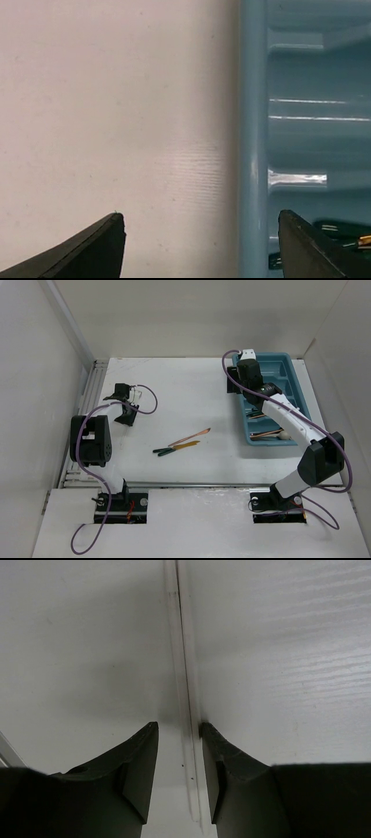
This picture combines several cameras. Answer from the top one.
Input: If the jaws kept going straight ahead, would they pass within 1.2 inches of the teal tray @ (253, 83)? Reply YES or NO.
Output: NO.
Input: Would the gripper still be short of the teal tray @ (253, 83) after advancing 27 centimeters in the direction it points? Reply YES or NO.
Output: NO.
